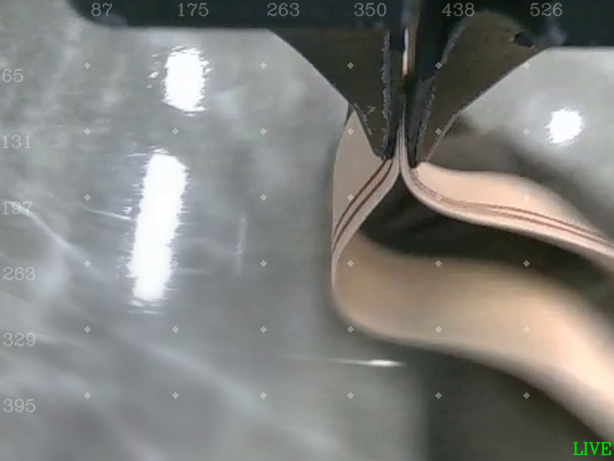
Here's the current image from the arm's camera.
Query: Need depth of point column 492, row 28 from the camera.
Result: 6.9 cm
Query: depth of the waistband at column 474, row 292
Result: 19.0 cm
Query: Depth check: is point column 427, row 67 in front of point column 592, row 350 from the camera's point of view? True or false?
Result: True
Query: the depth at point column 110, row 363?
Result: 18.7 cm
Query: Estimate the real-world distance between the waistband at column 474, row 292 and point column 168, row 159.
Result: 11.2 cm
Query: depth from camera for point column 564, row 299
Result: 19.1 cm
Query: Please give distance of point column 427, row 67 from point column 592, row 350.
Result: 13.9 cm
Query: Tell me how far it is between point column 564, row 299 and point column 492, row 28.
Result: 14.6 cm
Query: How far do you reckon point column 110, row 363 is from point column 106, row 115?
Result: 8.2 cm
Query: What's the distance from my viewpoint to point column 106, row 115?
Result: 20.4 cm
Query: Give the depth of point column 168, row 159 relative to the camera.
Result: 20.1 cm
